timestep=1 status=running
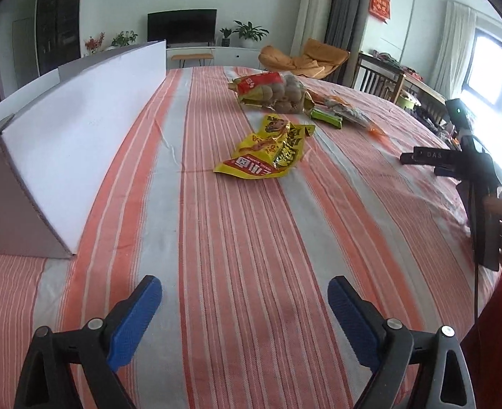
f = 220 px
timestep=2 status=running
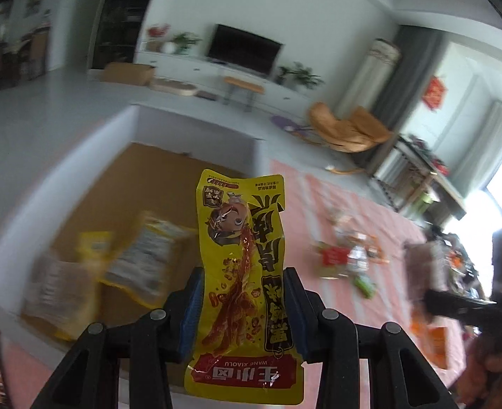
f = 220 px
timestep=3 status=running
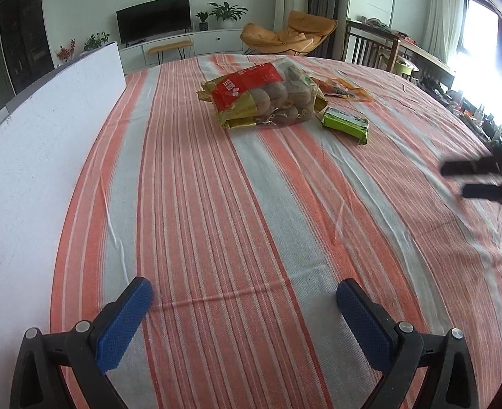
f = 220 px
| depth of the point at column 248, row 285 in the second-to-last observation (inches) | 4.2 |
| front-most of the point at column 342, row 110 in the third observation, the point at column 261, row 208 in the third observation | point at column 261, row 208 in the third observation |
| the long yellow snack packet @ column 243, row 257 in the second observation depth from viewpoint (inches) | 4.5 |
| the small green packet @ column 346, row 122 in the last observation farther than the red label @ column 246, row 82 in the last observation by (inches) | 1.1 |
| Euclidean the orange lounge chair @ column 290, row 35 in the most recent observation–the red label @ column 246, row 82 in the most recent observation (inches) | 71.6 |
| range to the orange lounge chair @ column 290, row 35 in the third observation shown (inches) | 54.8 |
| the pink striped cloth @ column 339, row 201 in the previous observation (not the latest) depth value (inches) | 24.5 |
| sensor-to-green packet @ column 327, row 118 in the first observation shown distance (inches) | 11.9 |
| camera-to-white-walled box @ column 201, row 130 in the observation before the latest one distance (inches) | 17.5 |
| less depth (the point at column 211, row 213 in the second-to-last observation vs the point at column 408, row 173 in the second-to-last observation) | point at column 211, row 213 in the second-to-last observation |
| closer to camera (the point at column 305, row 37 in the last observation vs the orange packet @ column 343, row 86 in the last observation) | orange packet @ column 343, row 86 in the last observation |
